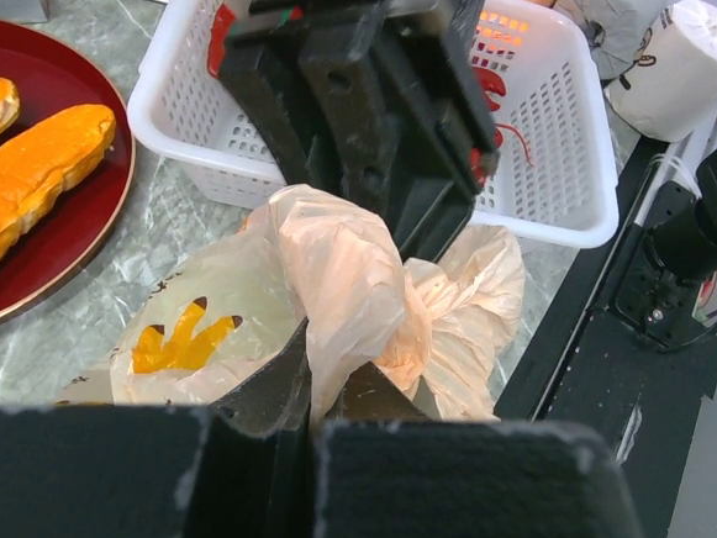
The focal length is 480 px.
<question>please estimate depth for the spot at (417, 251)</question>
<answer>Approximately 19.4 cm.</answer>
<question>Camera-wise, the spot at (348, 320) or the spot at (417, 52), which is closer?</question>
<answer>The spot at (348, 320) is the nearer one.</answer>
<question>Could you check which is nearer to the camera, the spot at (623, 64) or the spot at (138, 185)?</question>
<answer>The spot at (138, 185), I think.</answer>
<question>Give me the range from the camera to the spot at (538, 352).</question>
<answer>I'd estimate 41.0 cm.</answer>
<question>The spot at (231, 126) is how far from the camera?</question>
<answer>43.6 cm from the camera.</answer>
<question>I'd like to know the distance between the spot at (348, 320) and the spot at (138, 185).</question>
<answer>Roughly 35.5 cm in a straight line.</answer>
